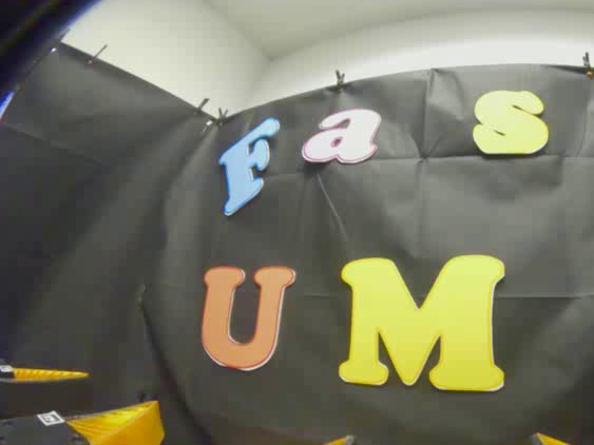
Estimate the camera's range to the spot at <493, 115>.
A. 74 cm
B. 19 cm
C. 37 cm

A

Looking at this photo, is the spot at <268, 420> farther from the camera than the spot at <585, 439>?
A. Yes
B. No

A

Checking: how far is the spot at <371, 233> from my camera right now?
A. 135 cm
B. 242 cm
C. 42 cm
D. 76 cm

D

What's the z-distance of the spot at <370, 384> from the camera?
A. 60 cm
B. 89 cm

A

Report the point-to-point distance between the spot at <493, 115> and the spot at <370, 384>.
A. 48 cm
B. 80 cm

B

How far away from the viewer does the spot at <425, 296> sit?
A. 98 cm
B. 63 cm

B

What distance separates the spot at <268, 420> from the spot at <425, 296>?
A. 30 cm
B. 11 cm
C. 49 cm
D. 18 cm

C

